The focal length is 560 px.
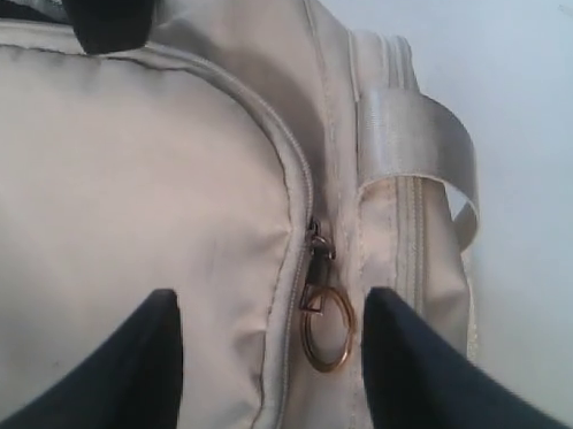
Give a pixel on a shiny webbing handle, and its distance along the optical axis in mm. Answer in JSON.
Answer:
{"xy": [415, 136], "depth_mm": 204}

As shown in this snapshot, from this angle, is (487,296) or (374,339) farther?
(487,296)

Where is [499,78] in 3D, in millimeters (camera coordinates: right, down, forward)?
(135, -86, 363)

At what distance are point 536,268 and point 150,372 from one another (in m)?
0.250

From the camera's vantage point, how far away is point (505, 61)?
1.207 ft

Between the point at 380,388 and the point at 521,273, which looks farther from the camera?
the point at 521,273

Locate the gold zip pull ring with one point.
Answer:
(328,329)

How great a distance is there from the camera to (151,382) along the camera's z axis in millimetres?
104

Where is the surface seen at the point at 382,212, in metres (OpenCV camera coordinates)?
(0.032, -0.001, 0.194)

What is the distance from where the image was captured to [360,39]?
22.3 centimetres

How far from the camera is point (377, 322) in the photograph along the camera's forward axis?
117 millimetres

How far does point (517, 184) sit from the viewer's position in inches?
12.83

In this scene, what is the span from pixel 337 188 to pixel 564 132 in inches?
7.69

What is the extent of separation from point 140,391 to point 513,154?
0.292m

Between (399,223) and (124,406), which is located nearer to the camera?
(124,406)

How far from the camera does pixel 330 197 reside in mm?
205

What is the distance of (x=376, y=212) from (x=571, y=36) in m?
0.252

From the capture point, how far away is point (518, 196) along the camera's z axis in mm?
322

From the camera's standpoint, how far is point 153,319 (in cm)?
10.4
